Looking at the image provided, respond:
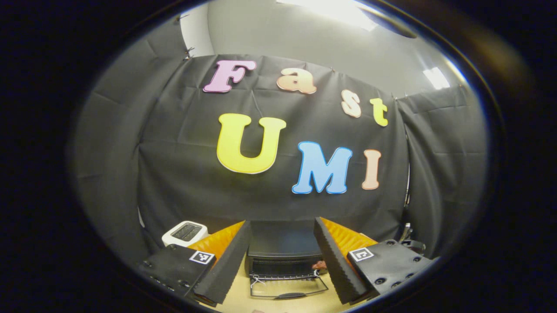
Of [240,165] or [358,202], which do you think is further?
[358,202]

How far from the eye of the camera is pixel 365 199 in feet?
2.599

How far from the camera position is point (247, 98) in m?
0.676

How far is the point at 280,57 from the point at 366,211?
1.377 meters

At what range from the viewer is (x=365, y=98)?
81.4 centimetres

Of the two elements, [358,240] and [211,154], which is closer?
[358,240]

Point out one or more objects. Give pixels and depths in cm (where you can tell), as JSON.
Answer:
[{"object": "food", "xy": [320, 264]}, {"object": "white toaster", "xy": [185, 232], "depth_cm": 38.5}, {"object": "black electric oven", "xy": [283, 243], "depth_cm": 41.6}]

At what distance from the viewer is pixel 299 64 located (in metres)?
0.735

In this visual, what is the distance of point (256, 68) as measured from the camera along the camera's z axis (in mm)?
689

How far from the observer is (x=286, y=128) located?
2.321ft

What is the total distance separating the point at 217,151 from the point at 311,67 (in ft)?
2.854

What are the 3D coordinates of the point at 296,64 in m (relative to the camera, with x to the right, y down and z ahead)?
(0.120, -0.745, 0.732)

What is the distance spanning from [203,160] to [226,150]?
0.135 meters

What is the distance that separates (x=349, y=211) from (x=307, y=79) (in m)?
1.005

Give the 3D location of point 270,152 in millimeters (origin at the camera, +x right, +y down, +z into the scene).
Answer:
(-44, -43, 684)

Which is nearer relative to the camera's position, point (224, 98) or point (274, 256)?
point (274, 256)

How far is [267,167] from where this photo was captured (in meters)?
0.684

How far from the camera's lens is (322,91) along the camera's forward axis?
74.8cm
